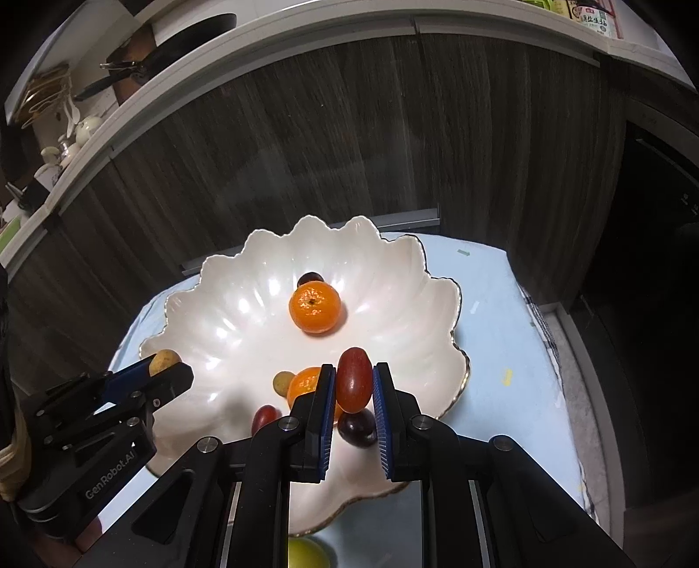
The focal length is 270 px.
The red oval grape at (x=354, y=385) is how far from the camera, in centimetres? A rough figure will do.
11 centimetres or so.

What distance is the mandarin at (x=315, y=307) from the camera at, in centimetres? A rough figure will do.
Somewhere near 23 centimetres.

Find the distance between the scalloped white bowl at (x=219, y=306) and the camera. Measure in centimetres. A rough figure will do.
27 centimetres, roughly.

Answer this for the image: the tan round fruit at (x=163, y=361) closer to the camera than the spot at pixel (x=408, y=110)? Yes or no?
yes

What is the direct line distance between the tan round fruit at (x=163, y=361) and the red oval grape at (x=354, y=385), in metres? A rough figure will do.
approx 0.13 metres

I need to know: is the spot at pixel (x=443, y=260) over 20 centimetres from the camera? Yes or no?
yes

